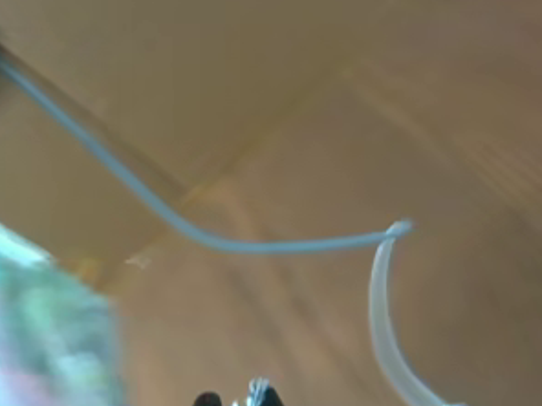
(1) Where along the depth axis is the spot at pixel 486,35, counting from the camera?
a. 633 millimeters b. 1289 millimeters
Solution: a. 633 millimeters
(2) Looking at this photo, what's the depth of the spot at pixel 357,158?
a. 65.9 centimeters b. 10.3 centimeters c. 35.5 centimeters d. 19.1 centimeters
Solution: a. 65.9 centimeters
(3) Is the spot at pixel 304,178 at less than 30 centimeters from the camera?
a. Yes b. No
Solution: b. No
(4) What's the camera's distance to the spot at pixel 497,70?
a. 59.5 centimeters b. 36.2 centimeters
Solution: a. 59.5 centimeters
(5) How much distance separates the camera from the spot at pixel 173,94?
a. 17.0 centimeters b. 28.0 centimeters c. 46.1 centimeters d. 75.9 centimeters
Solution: d. 75.9 centimeters
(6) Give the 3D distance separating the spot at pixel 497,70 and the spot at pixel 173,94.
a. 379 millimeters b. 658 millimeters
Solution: a. 379 millimeters
